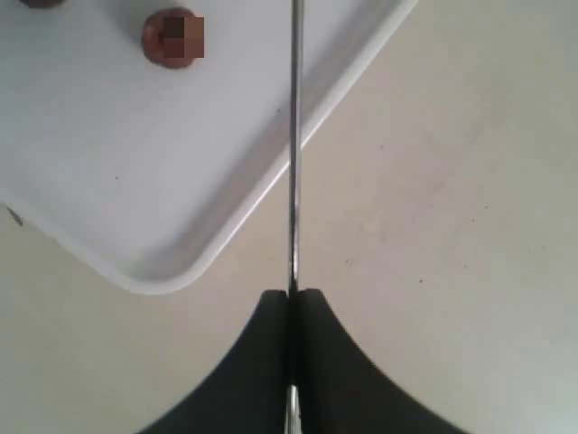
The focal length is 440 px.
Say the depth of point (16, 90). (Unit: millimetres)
Maybe 205mm.
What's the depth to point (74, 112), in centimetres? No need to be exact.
Roughly 21cm from the viewpoint.
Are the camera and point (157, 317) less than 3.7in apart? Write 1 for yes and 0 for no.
0
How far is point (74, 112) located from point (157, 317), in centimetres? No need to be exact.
About 10cm apart.
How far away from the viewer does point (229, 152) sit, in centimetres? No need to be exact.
I'd say 21cm.
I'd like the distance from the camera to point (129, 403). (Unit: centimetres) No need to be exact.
Somewhere near 22cm.
